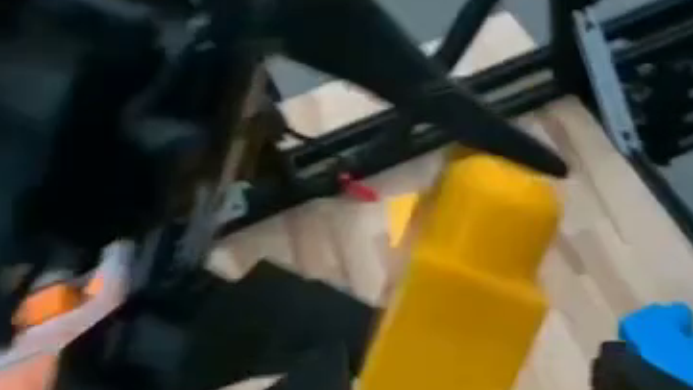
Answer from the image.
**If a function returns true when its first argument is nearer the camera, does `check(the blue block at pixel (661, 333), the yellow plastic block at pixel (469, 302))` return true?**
no

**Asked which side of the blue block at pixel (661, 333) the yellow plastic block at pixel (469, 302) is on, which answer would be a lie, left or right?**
right

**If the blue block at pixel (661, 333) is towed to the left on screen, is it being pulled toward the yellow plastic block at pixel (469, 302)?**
yes

